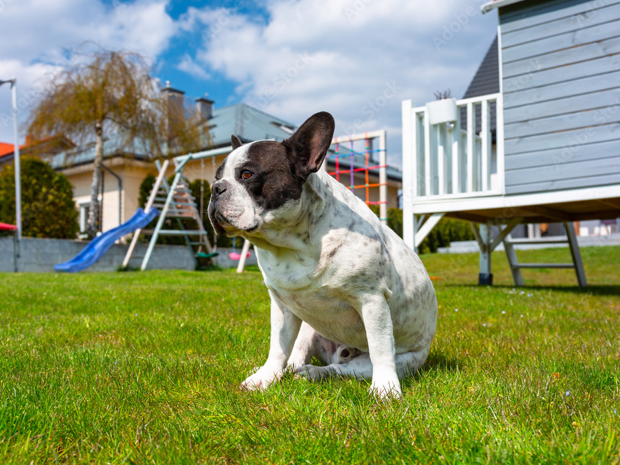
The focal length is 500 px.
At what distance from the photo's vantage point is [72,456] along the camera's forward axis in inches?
59.4

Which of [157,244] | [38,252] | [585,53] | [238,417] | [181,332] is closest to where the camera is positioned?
[238,417]

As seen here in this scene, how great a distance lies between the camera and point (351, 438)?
5.27 ft

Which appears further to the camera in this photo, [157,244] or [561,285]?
[157,244]

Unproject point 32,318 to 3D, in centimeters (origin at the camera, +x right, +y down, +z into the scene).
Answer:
(-228, 71, 410)

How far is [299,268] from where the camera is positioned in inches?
81.7

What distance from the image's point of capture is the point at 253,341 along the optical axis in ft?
10.9

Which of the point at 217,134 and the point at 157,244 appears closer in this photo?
the point at 157,244

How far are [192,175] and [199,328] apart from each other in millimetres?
15294

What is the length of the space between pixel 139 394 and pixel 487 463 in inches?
53.6

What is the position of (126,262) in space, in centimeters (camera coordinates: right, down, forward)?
(-472, 77, 1285)

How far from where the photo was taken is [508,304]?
5357mm

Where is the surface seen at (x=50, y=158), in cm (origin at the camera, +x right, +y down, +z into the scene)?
(-964, -275, 1856)

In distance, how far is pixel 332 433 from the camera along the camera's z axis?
1593 millimetres

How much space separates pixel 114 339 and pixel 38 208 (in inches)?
523

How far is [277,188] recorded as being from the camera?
2040 millimetres

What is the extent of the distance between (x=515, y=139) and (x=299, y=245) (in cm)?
536

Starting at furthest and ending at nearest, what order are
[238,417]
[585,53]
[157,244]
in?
[157,244] → [585,53] → [238,417]

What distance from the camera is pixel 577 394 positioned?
2.00 meters

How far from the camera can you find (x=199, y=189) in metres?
16.7

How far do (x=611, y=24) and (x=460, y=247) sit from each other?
39.5ft

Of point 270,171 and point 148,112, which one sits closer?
point 270,171

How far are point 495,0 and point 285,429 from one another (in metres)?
6.67
